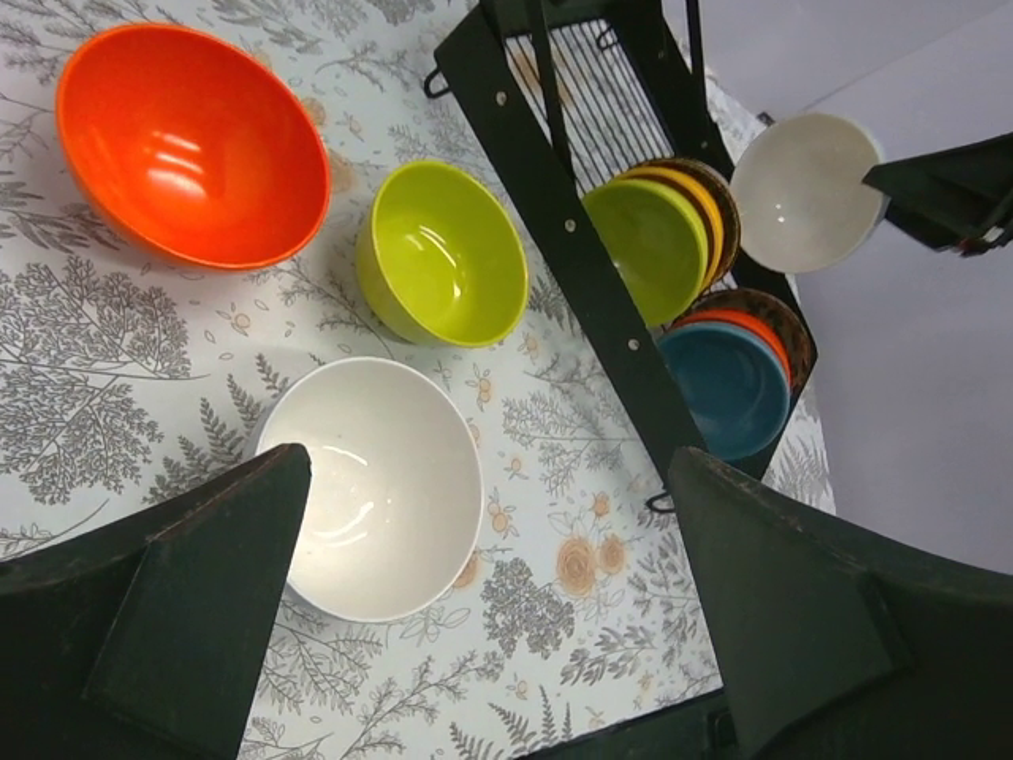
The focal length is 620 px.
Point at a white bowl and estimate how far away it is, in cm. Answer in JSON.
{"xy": [388, 534], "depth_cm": 32.6}
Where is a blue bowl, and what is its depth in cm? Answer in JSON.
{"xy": [730, 376], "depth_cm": 48.7}
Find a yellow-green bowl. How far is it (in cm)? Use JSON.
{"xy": [440, 268], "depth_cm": 40.0}
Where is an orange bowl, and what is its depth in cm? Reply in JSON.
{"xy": [195, 151], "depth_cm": 29.2}
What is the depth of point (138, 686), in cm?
8.0
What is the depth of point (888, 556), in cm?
8.2
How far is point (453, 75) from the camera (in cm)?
42.0
